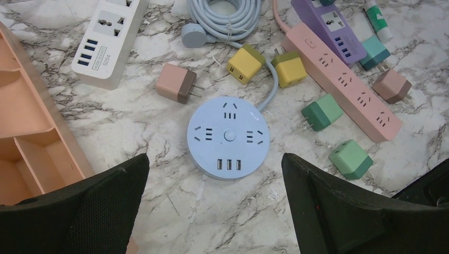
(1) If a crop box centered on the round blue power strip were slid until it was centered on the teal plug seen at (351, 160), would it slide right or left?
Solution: right
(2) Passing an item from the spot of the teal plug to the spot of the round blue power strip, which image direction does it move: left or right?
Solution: left
